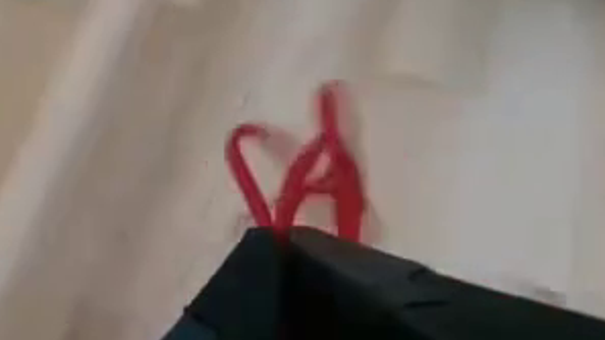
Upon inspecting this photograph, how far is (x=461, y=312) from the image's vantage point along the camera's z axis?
6.9 centimetres

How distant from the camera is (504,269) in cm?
27.0

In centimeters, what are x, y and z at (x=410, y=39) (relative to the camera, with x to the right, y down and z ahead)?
(4.7, -5.9, 30.3)

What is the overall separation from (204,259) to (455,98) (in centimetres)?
13.0

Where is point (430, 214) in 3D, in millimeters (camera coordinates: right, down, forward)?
(49, 18, 273)

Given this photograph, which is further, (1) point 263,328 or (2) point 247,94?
(2) point 247,94

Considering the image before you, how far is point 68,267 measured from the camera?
237mm

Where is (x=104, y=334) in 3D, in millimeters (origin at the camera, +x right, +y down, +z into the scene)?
(-71, 59, 231)

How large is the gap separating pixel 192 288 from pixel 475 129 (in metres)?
0.137

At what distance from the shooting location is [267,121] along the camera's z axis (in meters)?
0.275

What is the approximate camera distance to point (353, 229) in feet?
0.866

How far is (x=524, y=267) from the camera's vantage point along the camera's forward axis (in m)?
0.272

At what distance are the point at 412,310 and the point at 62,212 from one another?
0.201 m

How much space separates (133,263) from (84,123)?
0.202 ft

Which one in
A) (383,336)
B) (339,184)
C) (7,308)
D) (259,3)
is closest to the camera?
(383,336)

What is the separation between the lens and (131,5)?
0.283 meters

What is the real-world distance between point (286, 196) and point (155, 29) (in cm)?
9.3

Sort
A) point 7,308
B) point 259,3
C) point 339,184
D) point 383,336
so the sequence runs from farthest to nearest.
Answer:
point 259,3 → point 339,184 → point 7,308 → point 383,336

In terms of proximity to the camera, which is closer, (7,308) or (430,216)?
(7,308)

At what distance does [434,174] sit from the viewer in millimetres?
280

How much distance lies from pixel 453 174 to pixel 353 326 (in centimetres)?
21.6

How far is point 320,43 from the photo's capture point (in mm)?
294

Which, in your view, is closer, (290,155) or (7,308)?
(7,308)
